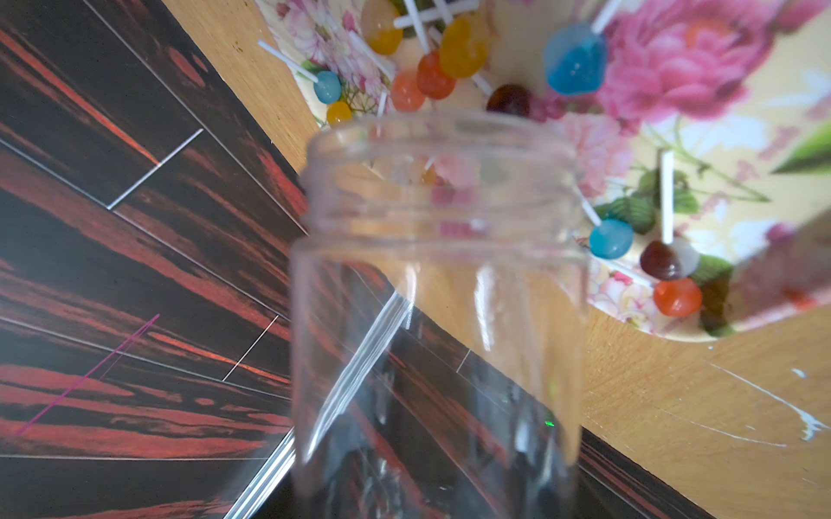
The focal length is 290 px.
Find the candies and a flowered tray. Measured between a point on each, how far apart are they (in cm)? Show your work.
Candies: at (576, 63), depth ≈ 7.0 cm
Flowered tray: at (719, 135), depth ≈ 6.8 cm
Difference in the image plane ≈ 3.7 cm
Depth difference = 7.0 - 6.8 = 0.2 cm
Distance = √(difference in the image plane² + depth difference²) = √(3.7² + 0.2²) = 3.7 cm
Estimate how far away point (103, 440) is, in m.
0.322
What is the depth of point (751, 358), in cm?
12.0
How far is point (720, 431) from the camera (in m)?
0.178
